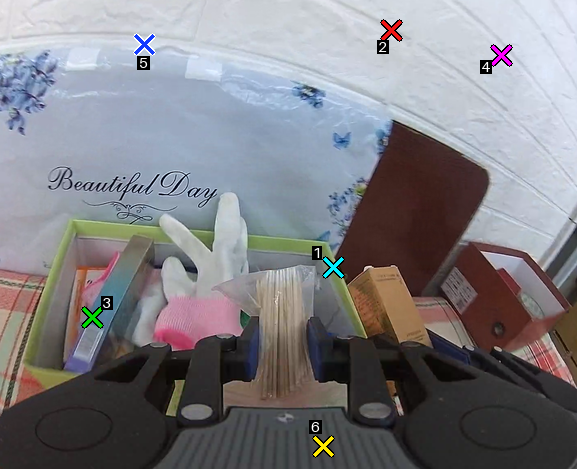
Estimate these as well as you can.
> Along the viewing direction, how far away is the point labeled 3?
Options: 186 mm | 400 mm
186 mm
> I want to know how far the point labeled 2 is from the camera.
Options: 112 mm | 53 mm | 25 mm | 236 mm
236 mm
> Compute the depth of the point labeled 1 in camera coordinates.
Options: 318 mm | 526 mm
318 mm
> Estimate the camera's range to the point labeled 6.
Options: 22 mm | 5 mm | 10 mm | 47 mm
47 mm
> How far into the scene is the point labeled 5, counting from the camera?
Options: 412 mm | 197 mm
197 mm
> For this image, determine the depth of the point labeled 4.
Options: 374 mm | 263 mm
263 mm
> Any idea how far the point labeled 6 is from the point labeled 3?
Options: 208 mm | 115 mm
208 mm
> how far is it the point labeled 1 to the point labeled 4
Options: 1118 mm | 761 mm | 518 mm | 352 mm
352 mm
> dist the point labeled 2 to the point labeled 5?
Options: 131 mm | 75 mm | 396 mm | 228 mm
228 mm
